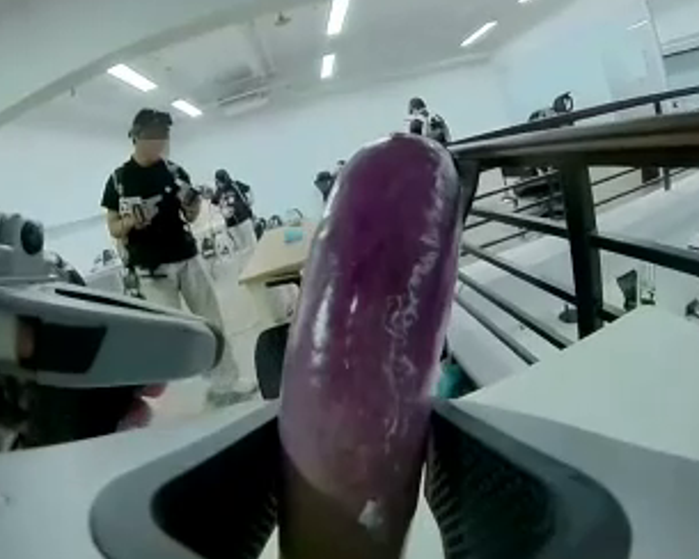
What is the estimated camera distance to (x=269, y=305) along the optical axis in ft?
4.83

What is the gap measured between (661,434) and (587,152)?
0.51 meters

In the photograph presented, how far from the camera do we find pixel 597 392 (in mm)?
327

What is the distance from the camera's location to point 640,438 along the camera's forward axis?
257 mm

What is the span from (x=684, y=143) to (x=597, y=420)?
1.305 feet

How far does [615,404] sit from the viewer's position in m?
0.30

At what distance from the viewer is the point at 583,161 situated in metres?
0.57

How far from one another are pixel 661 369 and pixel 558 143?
501mm

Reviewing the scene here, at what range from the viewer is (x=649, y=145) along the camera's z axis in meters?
0.40

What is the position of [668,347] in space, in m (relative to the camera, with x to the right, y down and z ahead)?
(0.385, 0.095, 0.330)

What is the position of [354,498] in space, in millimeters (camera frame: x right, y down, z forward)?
(1, 54, 80)

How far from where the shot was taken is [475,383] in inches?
55.94

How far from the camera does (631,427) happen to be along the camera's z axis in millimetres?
272

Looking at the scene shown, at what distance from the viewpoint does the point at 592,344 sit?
0.39 meters

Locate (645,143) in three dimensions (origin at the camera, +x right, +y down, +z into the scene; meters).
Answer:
(0.463, -0.201, 0.408)
